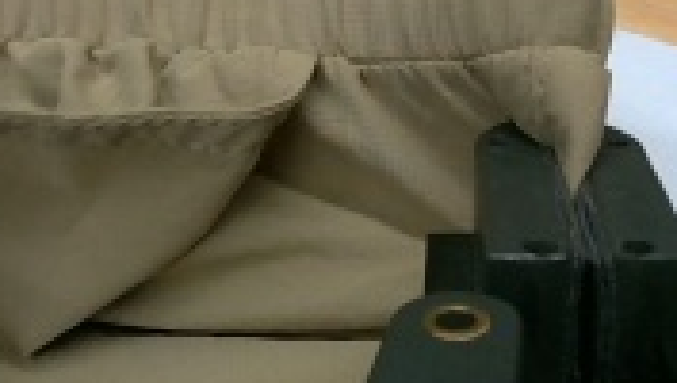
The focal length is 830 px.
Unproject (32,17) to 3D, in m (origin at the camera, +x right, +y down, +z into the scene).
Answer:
(-0.068, -0.040, 0.200)

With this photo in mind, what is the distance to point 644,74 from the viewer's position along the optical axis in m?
0.328

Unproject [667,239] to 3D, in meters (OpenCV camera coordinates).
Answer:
(0.032, 0.005, 0.078)

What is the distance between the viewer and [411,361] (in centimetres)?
6.4

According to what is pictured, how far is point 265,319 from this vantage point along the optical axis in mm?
184

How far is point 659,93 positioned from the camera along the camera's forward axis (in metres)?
0.321

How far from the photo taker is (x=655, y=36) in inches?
14.85

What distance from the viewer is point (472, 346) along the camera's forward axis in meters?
0.065

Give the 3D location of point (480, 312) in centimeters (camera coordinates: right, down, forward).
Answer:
(1.2, 1.0, 6.9)

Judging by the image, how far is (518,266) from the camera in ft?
0.251

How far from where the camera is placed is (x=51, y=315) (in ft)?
0.626

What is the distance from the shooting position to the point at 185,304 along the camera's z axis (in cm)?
18.9
